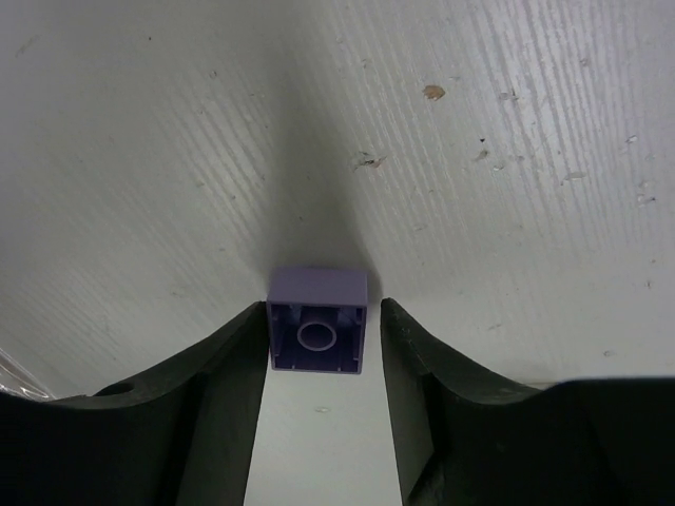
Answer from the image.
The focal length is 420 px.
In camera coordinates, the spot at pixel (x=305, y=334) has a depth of 13.9 cm.
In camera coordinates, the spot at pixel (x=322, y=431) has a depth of 20.6 cm.
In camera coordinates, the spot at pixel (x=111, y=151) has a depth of 13.0 cm.
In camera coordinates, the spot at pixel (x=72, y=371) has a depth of 18.8 cm.
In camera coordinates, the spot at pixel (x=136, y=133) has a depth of 12.7 cm.
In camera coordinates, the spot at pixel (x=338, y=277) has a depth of 14.2 cm.
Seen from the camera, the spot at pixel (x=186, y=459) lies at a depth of 5.8 cm.
